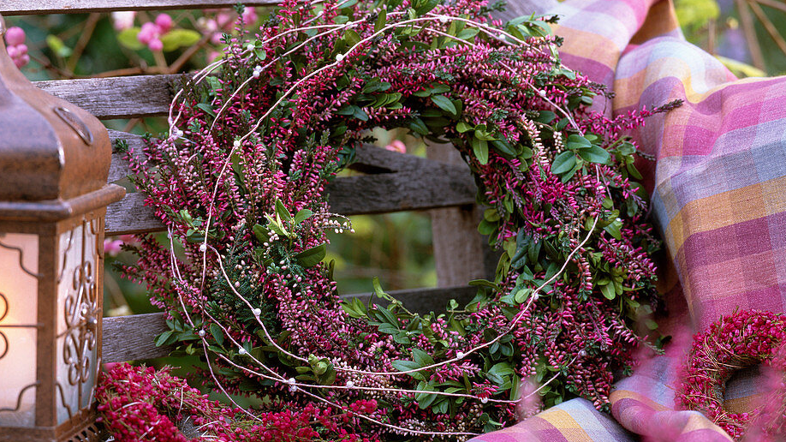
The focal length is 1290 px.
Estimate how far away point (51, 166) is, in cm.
77.7
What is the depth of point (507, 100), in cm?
98.2
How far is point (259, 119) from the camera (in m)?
0.952
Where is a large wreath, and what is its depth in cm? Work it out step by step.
Position in the image: (284, 212)
Edges: (133, 155), (653, 271)
Apparent size = sqrt((653 - 133)**2 + (271 - 155)**2) = 533 px
Actual size ~ 39.7 cm
Depth = focal length * actual size / apparent size = 1290 * 39.7 / 533 = 96.1 cm
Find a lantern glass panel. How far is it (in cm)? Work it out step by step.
Position in the image: (77, 318)
Edges: (69, 418), (85, 218)
Apparent size = sqrt((85 - 69)**2 + (418 - 218)**2) = 201 px
Actual size ~ 12.8 cm
Depth = focal length * actual size / apparent size = 1290 * 12.8 / 201 = 82.1 cm
